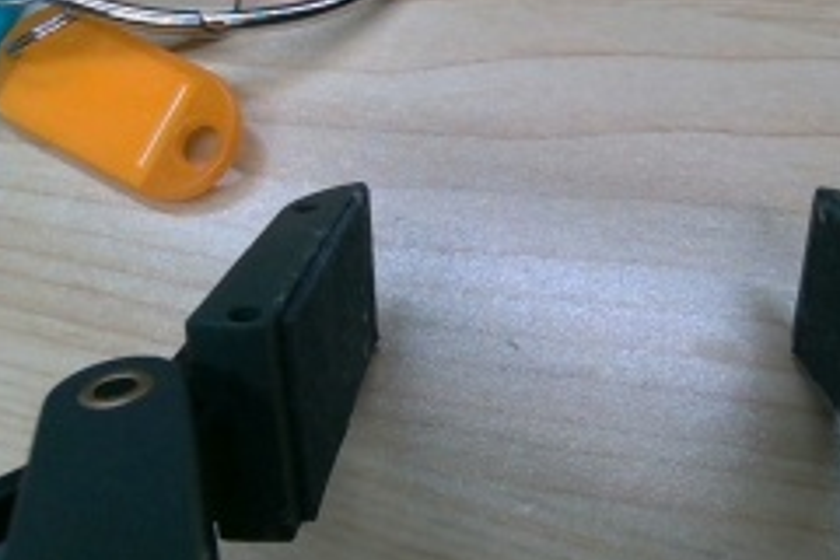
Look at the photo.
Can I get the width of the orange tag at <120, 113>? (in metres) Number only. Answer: 0.022
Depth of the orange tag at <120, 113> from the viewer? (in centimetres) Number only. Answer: 11.8
